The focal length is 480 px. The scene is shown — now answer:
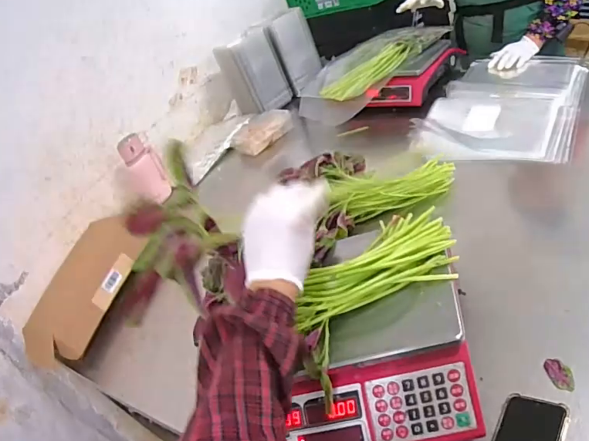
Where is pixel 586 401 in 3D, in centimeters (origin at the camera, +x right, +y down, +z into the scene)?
(33.7, 21.1, 44.8)

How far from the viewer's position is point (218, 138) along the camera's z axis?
1.55 m

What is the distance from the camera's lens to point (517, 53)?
4.034 feet

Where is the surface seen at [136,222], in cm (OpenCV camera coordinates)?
(-19.8, -0.7, 56.5)

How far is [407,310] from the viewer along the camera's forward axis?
1.799ft

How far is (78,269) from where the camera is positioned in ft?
4.38

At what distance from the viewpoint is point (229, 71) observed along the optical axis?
1498mm

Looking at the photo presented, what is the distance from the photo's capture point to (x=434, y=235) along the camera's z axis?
59.4cm

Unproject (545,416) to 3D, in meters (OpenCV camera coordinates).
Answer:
(0.284, 0.228, 0.457)

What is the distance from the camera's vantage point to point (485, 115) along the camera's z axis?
3.338ft

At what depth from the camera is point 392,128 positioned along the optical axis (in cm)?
125.1

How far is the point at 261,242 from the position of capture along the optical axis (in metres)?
0.46
